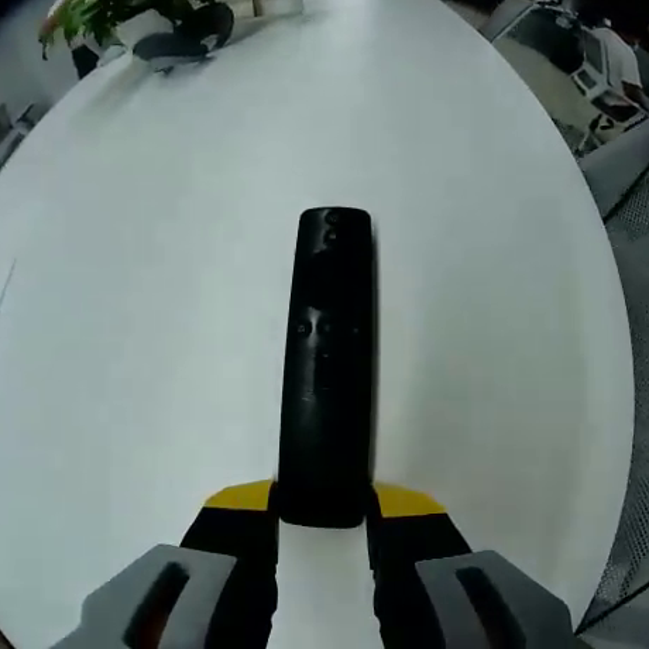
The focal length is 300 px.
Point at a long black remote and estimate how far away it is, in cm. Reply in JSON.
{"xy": [328, 384], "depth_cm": 11.9}
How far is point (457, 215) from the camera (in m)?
0.160
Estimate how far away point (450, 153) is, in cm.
17.6
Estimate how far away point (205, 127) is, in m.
0.198
